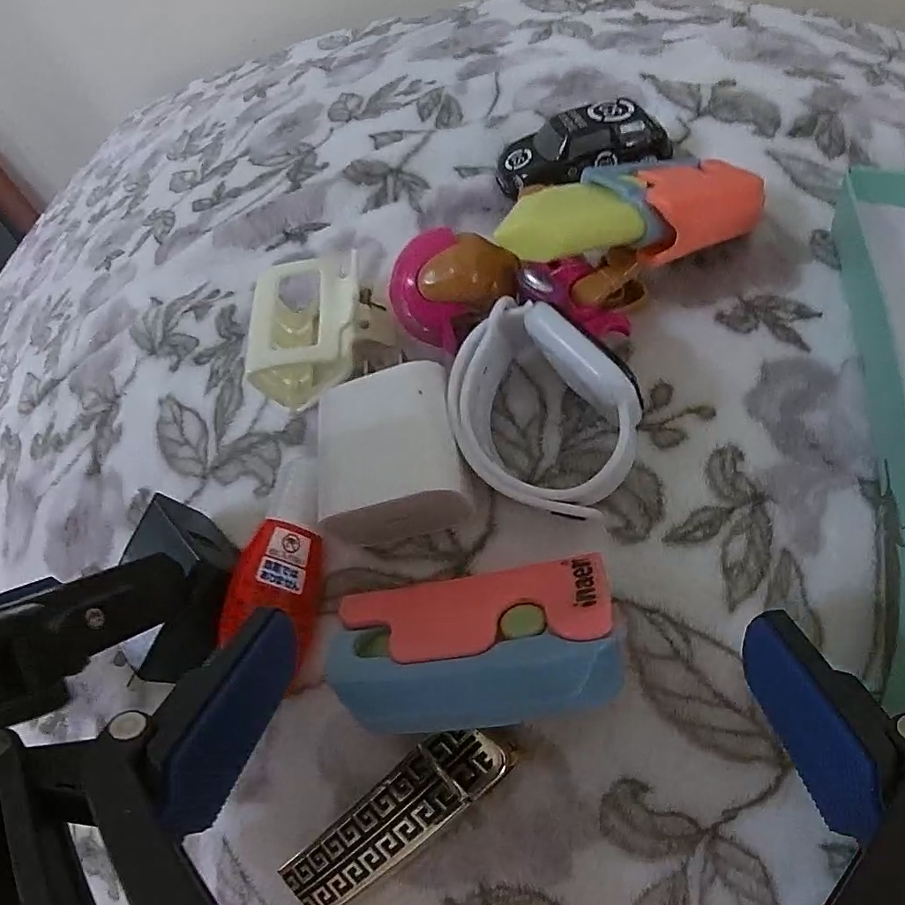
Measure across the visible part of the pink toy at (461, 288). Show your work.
Actual size ≈ 6.1 cm
Opposite edges: (388, 295), (584, 277)
Apparent size = sqrt((584 - 388)^2 + (295 - 277)^2) = 197 px
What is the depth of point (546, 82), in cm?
24.6
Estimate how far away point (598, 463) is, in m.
0.154
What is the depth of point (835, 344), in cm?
15.1
